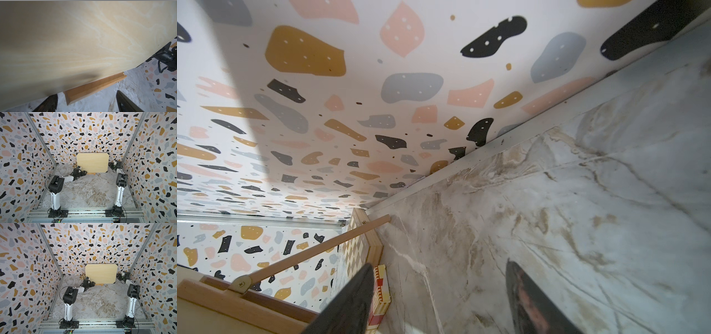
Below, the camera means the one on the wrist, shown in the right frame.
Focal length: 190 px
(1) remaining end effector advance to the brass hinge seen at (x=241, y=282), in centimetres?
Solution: The forward offset of the brass hinge seen at (x=241, y=282) from the gripper's fingertips along the gripper's pointing direction is 9.3cm.
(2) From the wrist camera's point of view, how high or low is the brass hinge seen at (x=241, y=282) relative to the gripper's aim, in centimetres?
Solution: Relative to where the jaws point in the wrist view, the brass hinge seen at (x=241, y=282) is 15.2cm down.
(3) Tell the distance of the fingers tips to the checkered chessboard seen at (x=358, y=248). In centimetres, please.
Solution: The checkered chessboard seen at (x=358, y=248) is located 41.0cm from the end effector's fingertips.
